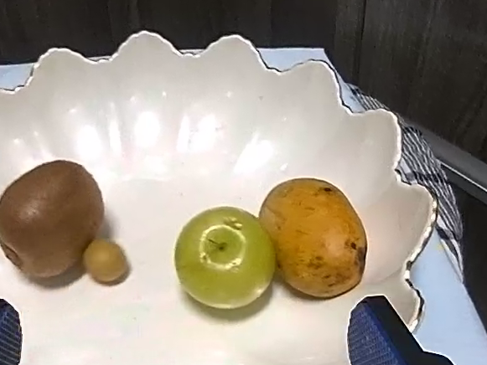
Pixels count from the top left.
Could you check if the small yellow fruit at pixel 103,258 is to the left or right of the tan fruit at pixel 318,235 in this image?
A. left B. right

A

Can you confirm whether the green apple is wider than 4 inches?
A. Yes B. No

B

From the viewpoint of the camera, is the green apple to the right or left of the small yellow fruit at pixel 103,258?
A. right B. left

A

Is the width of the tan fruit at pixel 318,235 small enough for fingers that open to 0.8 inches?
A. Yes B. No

B

